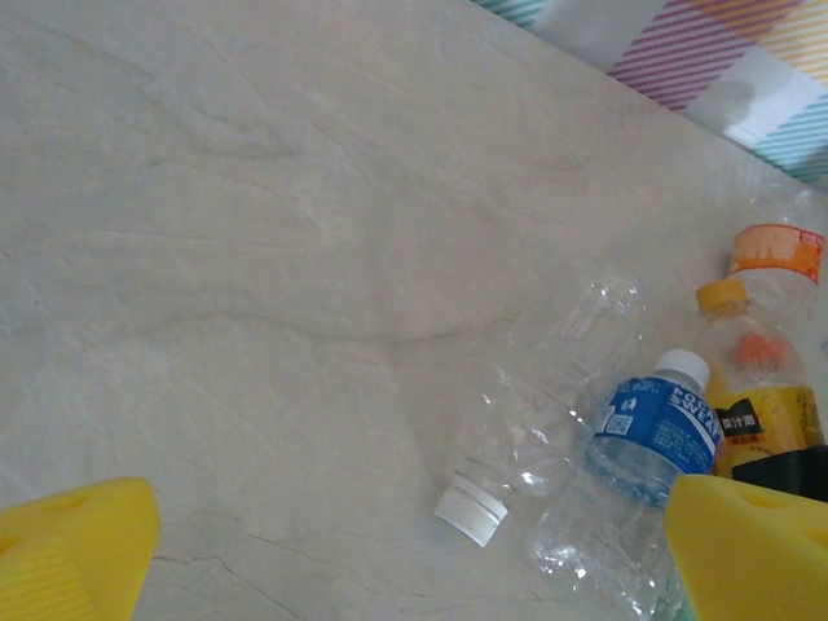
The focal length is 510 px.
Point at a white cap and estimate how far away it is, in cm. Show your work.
Location: (467, 505)
Endpoints: (445, 493), (496, 527)
Apparent size = sqrt((496 - 445)^2 + (527 - 493)^2) = 61 px
True size ≈ 2.9 cm
Depth = focal length * true size / apparent size = 510 * 2.9 / 61 = 24.2 cm
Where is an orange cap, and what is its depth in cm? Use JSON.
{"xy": [729, 290], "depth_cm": 34.6}
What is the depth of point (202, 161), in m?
0.296
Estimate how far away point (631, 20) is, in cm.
43.7
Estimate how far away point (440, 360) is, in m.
0.301
